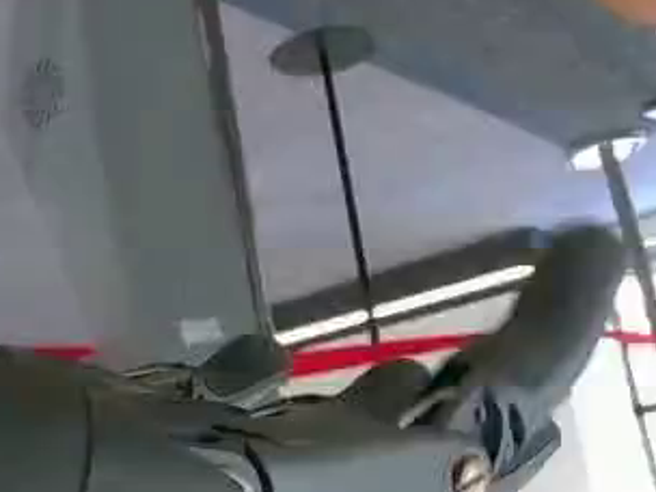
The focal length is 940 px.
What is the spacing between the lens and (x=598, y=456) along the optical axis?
5.269m

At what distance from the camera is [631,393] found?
5920mm

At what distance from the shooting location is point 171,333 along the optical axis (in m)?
1.112

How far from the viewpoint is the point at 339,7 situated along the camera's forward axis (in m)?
2.281

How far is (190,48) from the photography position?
1284mm

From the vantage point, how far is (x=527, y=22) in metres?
2.566

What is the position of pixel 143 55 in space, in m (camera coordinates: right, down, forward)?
(-0.240, -0.251, 1.216)

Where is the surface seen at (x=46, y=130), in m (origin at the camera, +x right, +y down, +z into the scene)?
(-0.359, -0.149, 1.201)

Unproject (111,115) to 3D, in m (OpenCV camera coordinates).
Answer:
(-0.265, -0.162, 1.151)

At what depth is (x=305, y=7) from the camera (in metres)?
2.249

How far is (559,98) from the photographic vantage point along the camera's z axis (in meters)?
3.236

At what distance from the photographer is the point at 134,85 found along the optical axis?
3.906ft
